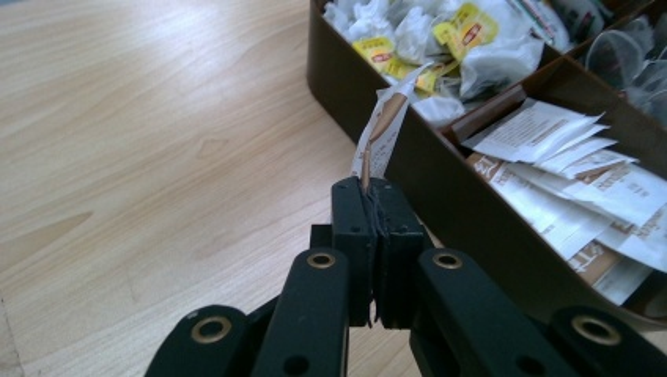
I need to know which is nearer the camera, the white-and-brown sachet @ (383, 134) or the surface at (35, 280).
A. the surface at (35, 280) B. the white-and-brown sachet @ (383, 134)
B
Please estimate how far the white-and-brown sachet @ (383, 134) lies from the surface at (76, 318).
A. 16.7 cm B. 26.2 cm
A
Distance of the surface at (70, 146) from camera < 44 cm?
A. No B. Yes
B
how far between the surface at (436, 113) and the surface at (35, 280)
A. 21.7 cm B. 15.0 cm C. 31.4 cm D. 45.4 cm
A
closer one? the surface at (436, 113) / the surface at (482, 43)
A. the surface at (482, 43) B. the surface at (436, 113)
B
